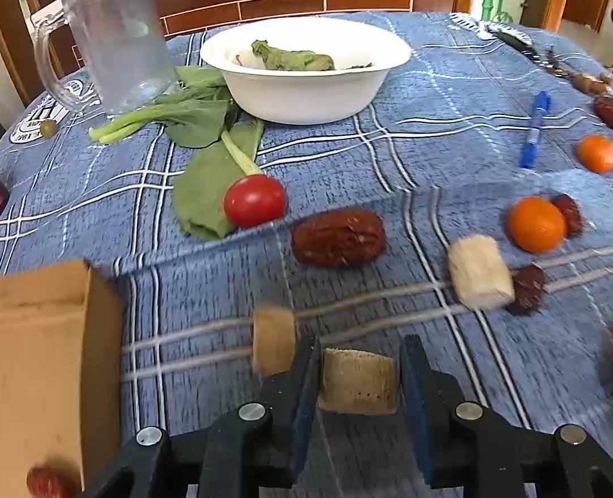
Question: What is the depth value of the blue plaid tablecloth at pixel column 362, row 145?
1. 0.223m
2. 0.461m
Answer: 1.

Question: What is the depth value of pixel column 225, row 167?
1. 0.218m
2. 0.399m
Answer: 1.

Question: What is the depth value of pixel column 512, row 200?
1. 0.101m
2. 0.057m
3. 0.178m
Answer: 3.

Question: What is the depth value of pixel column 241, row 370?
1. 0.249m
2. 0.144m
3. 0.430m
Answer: 2.

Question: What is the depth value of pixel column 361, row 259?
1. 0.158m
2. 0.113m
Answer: 1.

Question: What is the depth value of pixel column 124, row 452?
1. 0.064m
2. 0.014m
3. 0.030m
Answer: 1.

